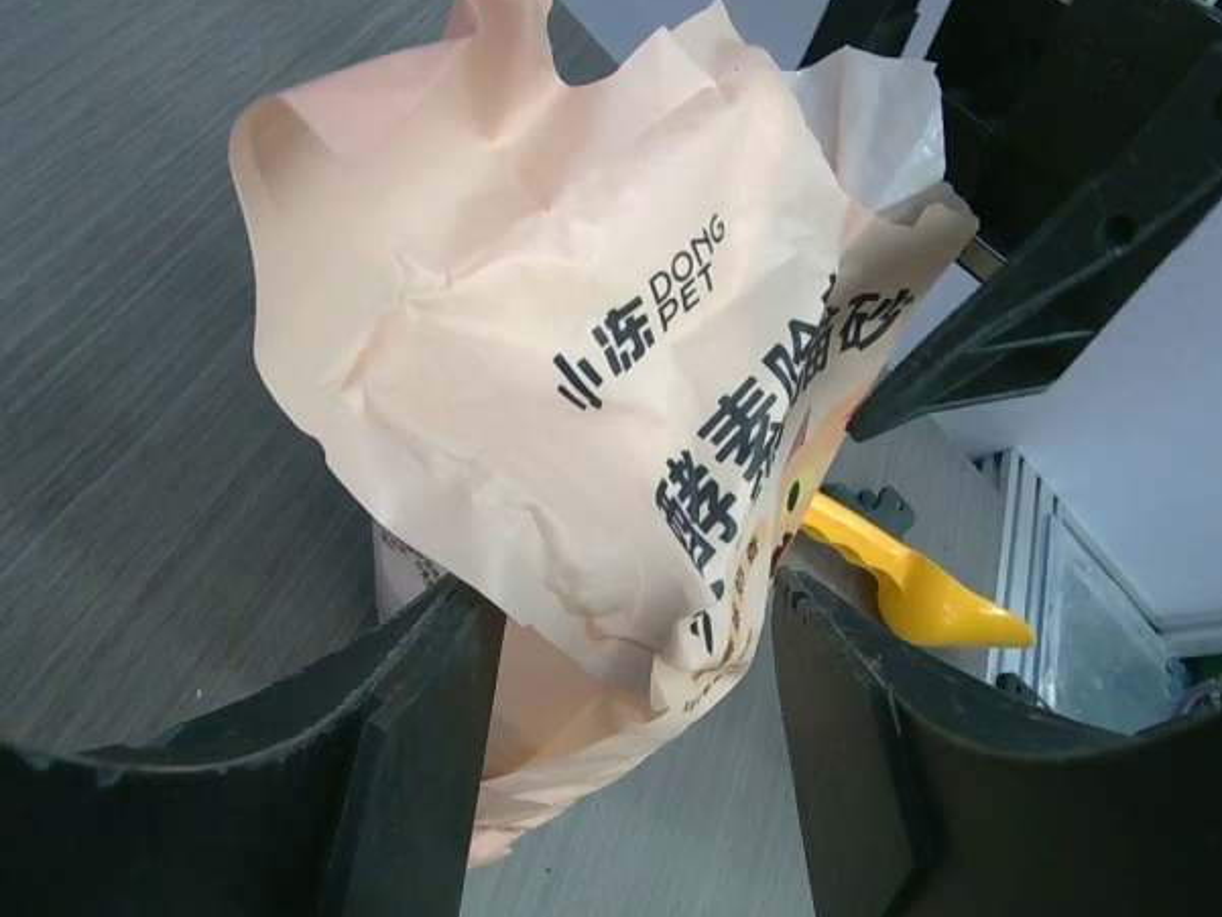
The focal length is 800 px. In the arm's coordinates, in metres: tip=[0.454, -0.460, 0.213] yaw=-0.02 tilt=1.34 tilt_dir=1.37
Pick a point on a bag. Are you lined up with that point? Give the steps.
Bag: at (576, 326)
Where the gripper would land if lowered straight down: (622, 584)
Gap right in the picture ~ -0.013 m
Gap up in the picture ~ 0.052 m
Picture right, in the arm's axes = (cos(yaw), sin(yaw)) = (cos(-0.02), sin(-0.02)) = (1.000, -0.020)
Picture up, in the arm's axes = (-sin(yaw), cos(yaw)) = (0.020, 1.000)
Move = gap right * picture right + gap up * picture up = -0.013 * (1.000, -0.020) + 0.052 * (0.020, 1.000) = (-0.012, 0.052) m
Target = tip + move = (0.454, -0.460) + (-0.012, 0.052) = (0.442, -0.408) m
Length of the move = sqrt((-0.012)**2 + 0.052**2) = 0.053 m
Lined up (within 0.02 m)? 0.053 >= 0.02, so no
